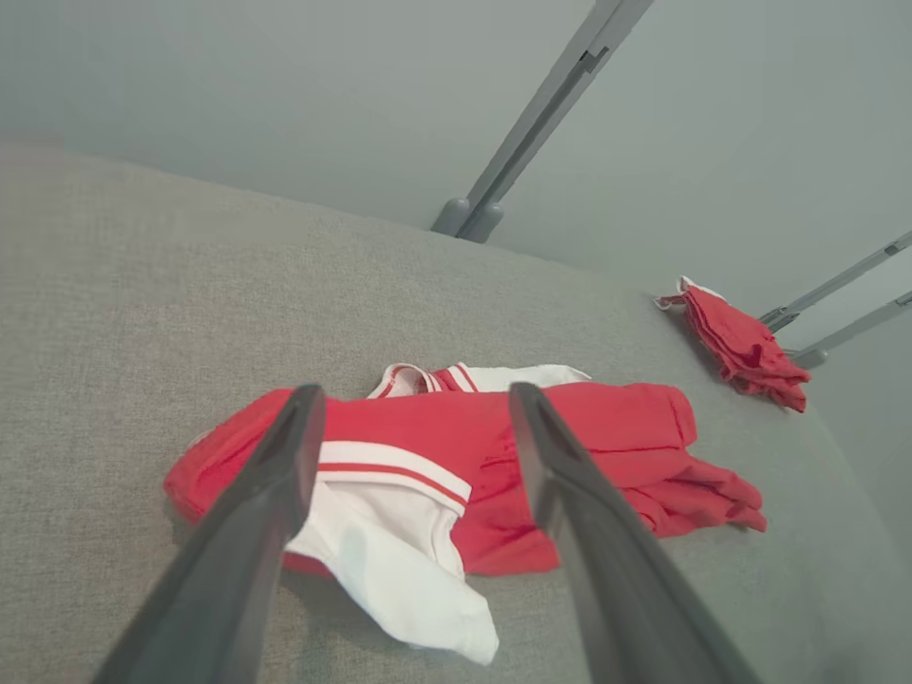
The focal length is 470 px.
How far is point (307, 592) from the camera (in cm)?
22.1
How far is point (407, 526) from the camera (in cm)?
21.9
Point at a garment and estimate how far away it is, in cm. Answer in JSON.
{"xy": [759, 371], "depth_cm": 48.2}
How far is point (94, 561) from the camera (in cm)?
19.2
